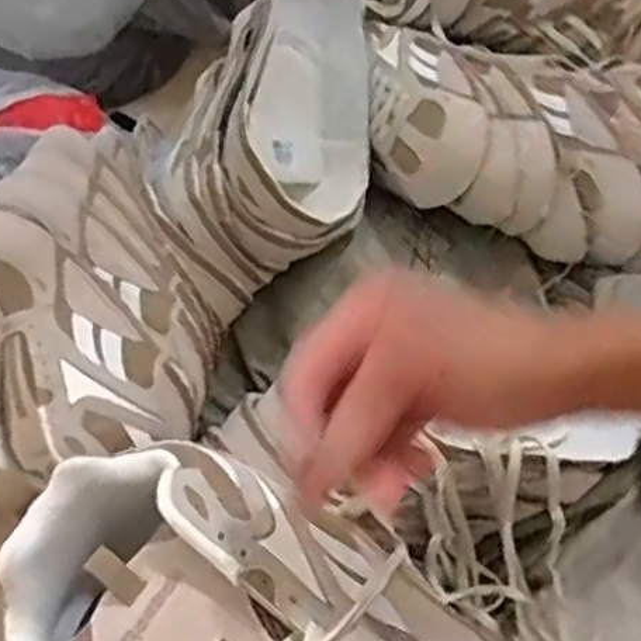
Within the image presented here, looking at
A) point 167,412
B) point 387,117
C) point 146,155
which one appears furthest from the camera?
point 146,155

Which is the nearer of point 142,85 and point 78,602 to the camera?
point 78,602

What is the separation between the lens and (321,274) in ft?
2.644

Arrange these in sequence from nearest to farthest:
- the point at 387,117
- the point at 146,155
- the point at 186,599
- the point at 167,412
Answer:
the point at 186,599 < the point at 167,412 < the point at 387,117 < the point at 146,155

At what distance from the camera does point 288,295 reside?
810 mm

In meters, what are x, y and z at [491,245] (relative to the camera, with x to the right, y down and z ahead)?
(0.154, -0.068, 0.805)

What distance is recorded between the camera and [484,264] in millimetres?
800

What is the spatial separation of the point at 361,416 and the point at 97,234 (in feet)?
1.392

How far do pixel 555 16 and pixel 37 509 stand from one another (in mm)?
697

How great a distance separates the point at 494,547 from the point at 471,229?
0.281 metres

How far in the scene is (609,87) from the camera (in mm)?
802

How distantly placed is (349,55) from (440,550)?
0.432 m

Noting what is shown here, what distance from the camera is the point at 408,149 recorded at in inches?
29.76

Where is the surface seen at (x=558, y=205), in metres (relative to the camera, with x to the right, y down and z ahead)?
(0.199, -0.096, 0.746)

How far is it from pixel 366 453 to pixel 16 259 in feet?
1.383

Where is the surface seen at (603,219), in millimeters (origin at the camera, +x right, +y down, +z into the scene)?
(241, -86, 759)

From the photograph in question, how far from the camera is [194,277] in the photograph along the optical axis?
27.67 inches

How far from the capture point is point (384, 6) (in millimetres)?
856

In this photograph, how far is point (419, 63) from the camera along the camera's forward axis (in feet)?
2.634

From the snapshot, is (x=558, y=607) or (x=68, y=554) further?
(x=558, y=607)

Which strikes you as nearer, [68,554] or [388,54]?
[68,554]

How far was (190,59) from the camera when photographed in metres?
1.080

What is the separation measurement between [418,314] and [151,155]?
2.037 feet
